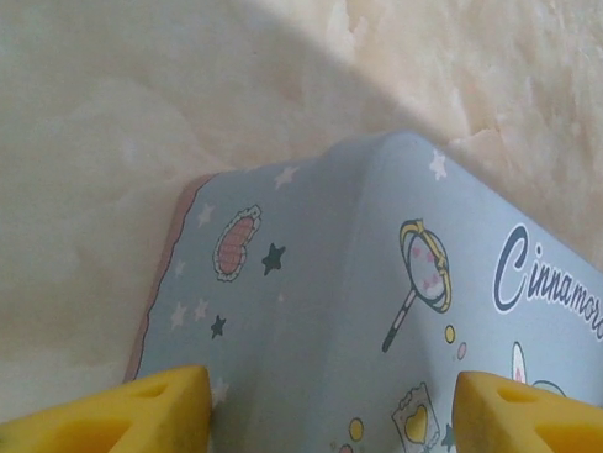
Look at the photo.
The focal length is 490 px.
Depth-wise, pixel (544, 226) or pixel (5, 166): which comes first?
pixel (5, 166)

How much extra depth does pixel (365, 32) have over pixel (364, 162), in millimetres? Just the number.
114

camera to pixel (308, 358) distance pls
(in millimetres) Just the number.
75

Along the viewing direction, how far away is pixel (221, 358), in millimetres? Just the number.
94

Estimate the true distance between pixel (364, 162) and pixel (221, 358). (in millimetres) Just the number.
46

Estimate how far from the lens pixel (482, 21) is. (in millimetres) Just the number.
257

